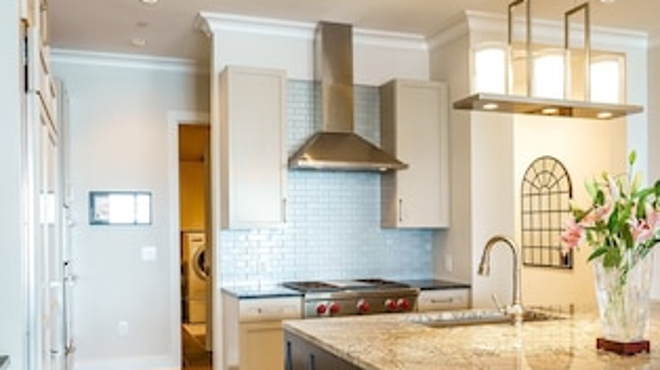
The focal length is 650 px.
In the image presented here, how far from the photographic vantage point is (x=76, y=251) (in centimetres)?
548

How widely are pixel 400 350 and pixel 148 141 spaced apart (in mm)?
4166

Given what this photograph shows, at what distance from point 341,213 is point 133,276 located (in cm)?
199

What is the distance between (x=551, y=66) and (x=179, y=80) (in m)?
4.07

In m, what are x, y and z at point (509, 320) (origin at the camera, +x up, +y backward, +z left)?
(-0.64, -2.98, -0.84)

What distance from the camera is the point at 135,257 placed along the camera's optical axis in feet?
18.6

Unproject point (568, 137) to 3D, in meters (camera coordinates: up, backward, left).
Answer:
(0.41, -5.79, -2.13)

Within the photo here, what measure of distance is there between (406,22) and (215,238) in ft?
7.11

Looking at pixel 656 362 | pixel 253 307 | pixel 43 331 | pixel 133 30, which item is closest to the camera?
pixel 656 362

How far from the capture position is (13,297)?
2023 millimetres

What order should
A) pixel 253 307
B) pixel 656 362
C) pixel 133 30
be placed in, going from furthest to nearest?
pixel 133 30 → pixel 253 307 → pixel 656 362

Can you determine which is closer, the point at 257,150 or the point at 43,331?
the point at 43,331

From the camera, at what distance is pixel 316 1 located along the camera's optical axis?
442 cm

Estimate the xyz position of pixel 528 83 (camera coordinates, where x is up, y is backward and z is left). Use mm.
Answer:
(392, -2551, -776)

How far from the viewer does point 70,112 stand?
18.0 ft

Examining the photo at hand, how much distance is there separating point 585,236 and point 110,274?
443 centimetres

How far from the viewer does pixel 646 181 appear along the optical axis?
533 centimetres

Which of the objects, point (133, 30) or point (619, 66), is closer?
point (619, 66)

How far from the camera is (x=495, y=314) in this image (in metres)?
3.05

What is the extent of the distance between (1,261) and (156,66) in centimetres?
409

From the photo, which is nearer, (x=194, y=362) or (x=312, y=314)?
(x=312, y=314)

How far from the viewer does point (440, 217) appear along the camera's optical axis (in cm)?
504

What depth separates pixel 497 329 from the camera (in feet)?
8.58
